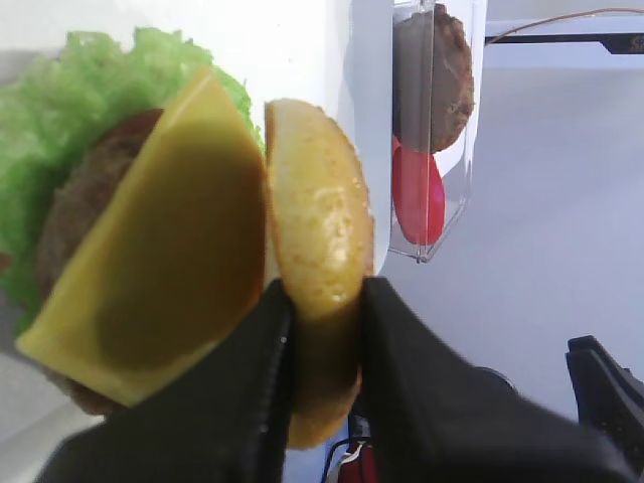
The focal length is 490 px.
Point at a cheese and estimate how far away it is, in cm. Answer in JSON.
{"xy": [159, 282], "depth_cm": 13.6}
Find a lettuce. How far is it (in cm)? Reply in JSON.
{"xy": [63, 103], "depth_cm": 13.1}
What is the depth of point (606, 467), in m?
0.049
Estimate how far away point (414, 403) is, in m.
0.066
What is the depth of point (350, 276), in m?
0.107
